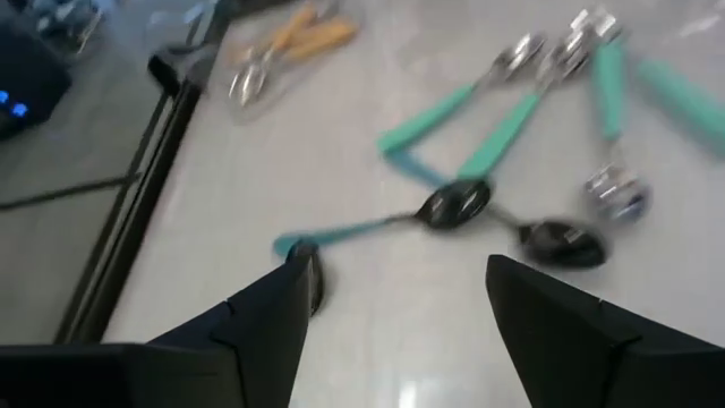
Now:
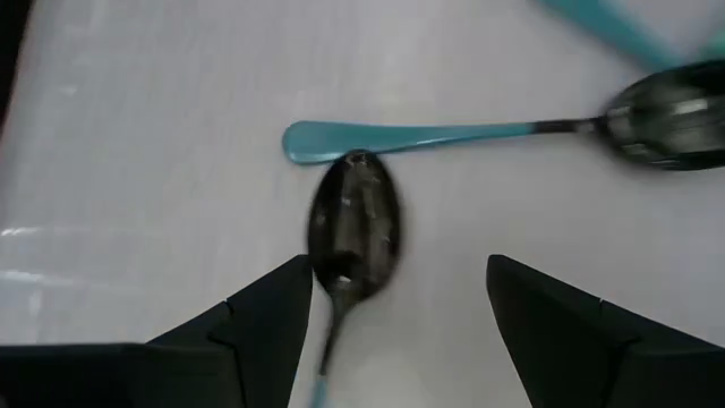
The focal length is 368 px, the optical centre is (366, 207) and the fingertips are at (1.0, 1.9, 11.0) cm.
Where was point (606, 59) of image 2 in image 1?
[421, 185]
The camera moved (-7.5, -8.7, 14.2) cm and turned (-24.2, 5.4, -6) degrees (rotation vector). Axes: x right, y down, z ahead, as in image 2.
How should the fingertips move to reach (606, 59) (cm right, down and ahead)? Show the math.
In image 1: (421, 185)
Lens distortion: small
Without the rotation = (421, 185) rotated by (24.2, -5.4, 6) degrees = (401, 21)
Shift in x = 401 − 606 = -205 px
Pixels from centre = 401 − 366 = 35 px
Depth = (focal length × move right − pixels from centre × move ahead) / shift = (368 × (-7.5) − 35 × 14.2) / (-205) = (-2760 − 497) / (-205) = -3257 / (-205) = 15.9 cm
Right of the camera ≈ 10.5 cm
Down from the camera ≈ -6.5 cm
Offset = (right, down, depth) − fingertips = (10.5, -6.5, 15.9) − (1.0, 1.9, 11.0) = (9.5, -8.4, 4.9) cm
If I closed now, would that point be between the fingertips? no
